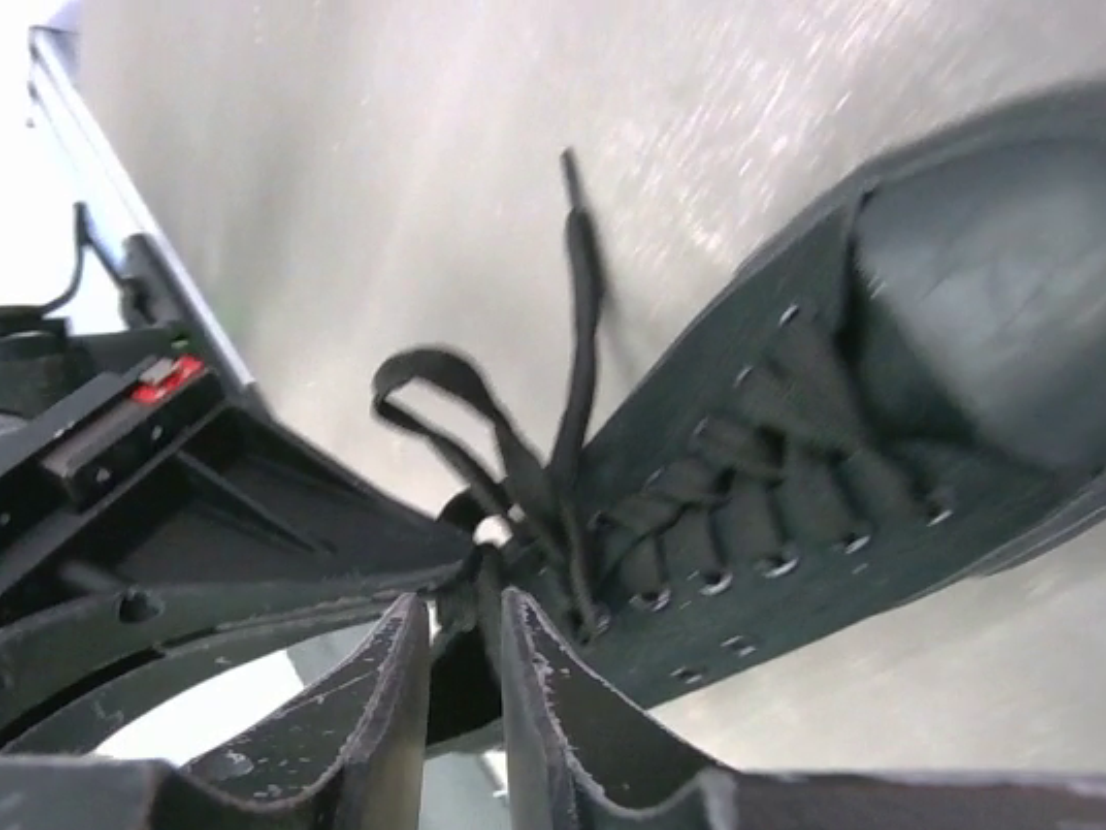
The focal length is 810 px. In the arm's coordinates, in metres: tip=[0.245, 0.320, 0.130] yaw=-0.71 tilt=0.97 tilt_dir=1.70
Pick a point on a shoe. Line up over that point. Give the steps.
Shoe: at (900, 409)
Where the gripper would land: (653, 541)
Error right in the picture ≈ 0.047 m
Error up in the picture ≈ 0.036 m
Picture right, in the arm's axes = (cos(yaw), sin(yaw)) = (cos(-0.71), sin(-0.71)) = (0.758, -0.652)
Picture up, in the arm's axes = (-sin(yaw), cos(yaw)) = (0.652, 0.758)
Move = error right * picture right + error up * picture up = 0.047 * (0.758, -0.652) + 0.036 * (0.652, 0.758) = (0.059, -0.003) m
Goal = tip + move = (0.245, 0.320) + (0.059, -0.003) = (0.304, 0.317) m
Length of the move = sqrt(0.059^2 + (-0.003)^2) = 0.059 m
Lined up before the move (within 0.02 m)? 0.059 >= 0.02, so no
